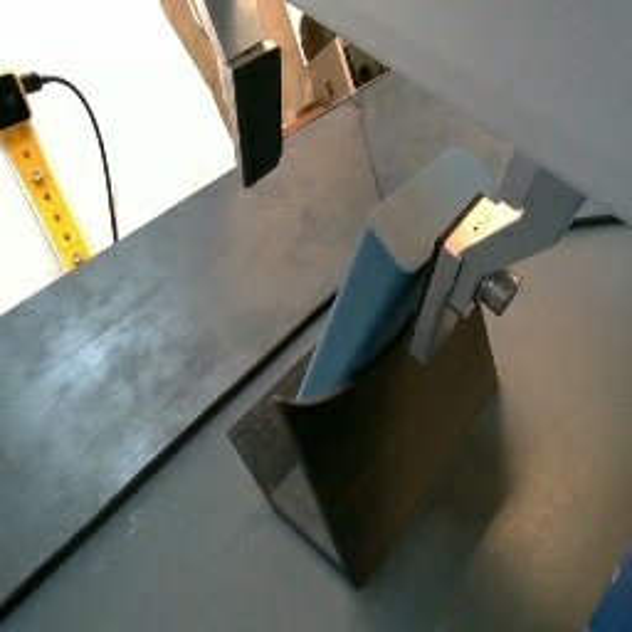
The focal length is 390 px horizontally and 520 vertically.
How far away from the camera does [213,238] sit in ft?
1.483

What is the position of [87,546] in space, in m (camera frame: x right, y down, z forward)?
(-0.173, 0.134, 0.300)

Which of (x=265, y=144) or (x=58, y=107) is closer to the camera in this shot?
(x=265, y=144)

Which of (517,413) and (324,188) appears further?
(324,188)

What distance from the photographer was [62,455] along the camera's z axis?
326mm

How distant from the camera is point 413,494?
18.1 centimetres

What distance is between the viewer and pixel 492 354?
0.214m

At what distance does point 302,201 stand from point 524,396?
1.148 ft

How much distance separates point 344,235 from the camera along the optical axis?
1.562 ft

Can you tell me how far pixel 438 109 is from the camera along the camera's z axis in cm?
45.1

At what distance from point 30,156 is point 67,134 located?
2.39 inches

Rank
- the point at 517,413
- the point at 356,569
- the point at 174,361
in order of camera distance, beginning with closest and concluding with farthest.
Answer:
the point at 356,569 → the point at 517,413 → the point at 174,361

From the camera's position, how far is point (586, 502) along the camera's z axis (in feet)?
0.479

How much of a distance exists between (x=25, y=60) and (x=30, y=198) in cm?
14.2

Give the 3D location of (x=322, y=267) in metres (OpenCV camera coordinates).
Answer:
(0.016, -0.044, 0.448)

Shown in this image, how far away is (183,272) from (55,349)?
0.442ft

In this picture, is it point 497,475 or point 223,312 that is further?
point 223,312

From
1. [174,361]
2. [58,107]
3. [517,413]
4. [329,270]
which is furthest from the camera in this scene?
[58,107]

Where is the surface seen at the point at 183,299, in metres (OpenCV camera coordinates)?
(-0.132, -0.015, 0.410)

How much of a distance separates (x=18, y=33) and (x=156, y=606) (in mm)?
537

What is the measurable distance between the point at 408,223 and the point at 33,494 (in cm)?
34.3

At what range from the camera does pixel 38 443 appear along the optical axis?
32.9cm

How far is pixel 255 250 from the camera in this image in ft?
1.476
